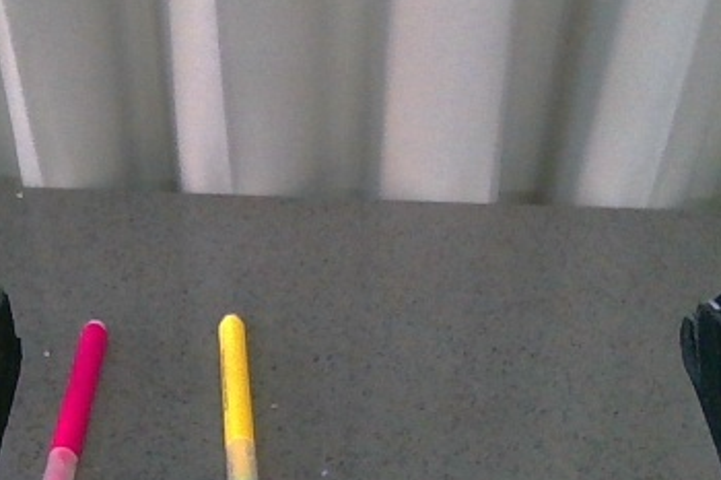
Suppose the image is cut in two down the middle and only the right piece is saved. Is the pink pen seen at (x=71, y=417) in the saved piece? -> no
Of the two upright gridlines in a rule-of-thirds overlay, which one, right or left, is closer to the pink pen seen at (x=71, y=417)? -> left
